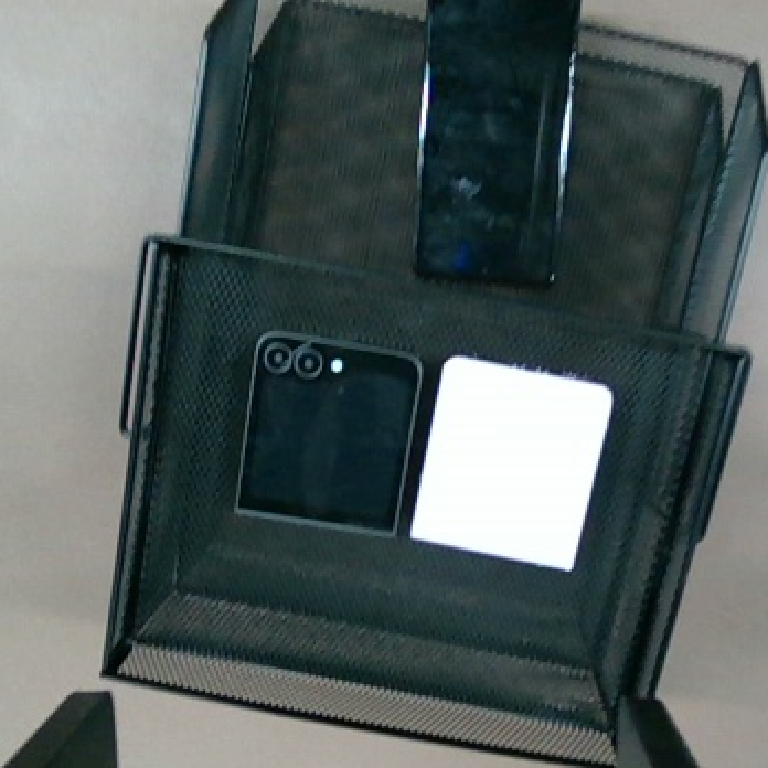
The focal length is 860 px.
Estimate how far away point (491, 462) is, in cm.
37.0
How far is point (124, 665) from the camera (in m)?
0.401
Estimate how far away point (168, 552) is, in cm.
43.4
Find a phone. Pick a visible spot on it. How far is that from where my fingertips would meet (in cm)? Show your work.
Where the fingertips would meet: at (375, 718), depth ≈ 16.4 cm
Phone: at (506, 1), depth ≈ 37.7 cm
Forward = object depth - fingertip depth = 37.7 - 16.4 = 21.3 cm
Right of the fingertips ≈ 4.4 cm
Down from the fingertips ≈ -24.0 cm
Total distance = √(forward² + right² + down²) = √(21.3² + 4.4² + (-24.0)²) = 32.4 cm
